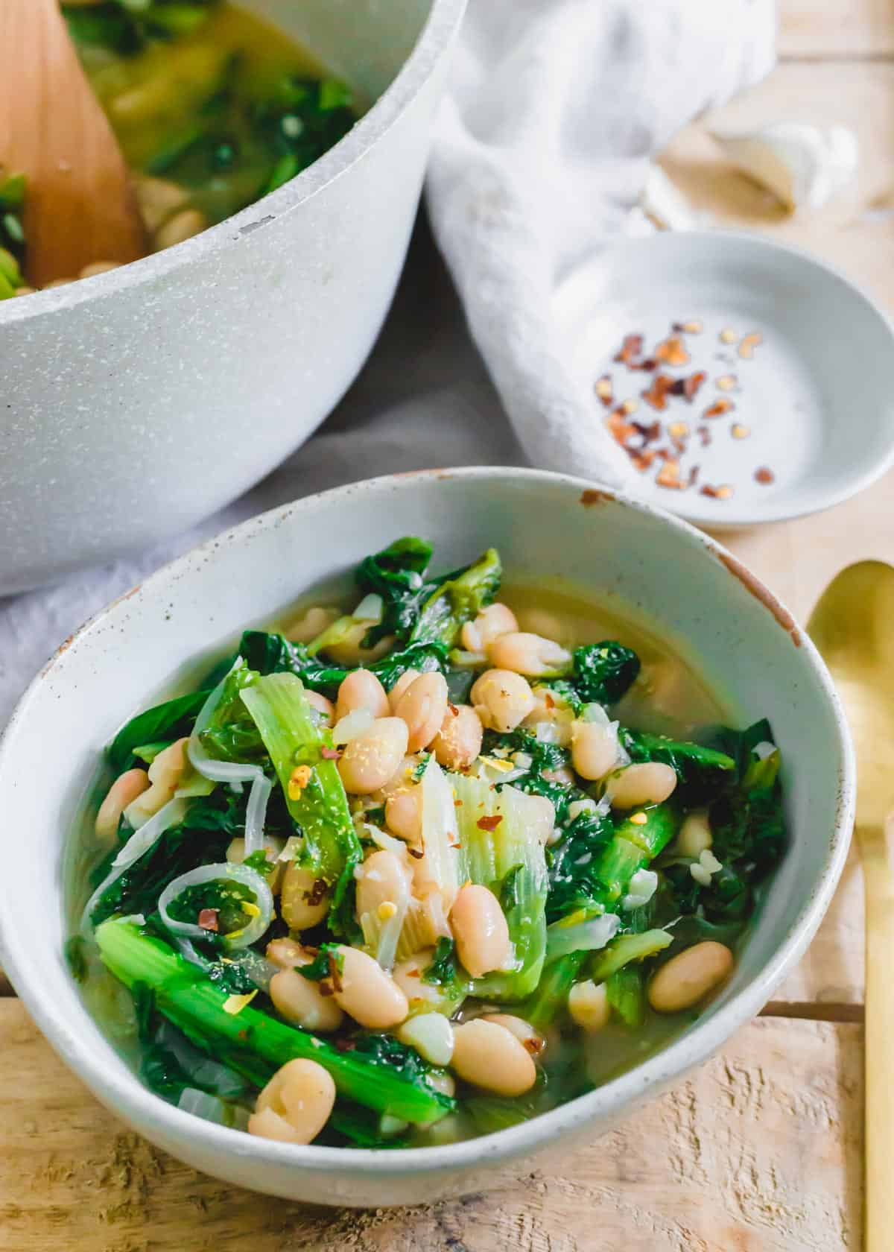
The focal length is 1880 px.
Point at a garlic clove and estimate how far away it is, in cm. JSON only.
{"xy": [794, 159], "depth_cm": 46.3}
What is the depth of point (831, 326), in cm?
43.3
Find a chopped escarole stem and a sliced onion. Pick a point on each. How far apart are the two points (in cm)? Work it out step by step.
Chopped escarole stem: at (255, 1028), depth ~ 28.7 cm
Sliced onion: at (232, 771), depth ~ 31.1 cm
Difference across the image ~ 3.8 cm
Depth difference = 31.1 - 28.7 = 2.4 cm
Total distance = sqrt(difference across the image**2 + depth difference**2) = sqrt(3.8**2 + 2.4**2) = 4.5 cm
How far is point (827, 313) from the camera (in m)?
0.434
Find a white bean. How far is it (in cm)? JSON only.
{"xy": [480, 931], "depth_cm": 29.0}
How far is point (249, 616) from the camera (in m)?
0.347
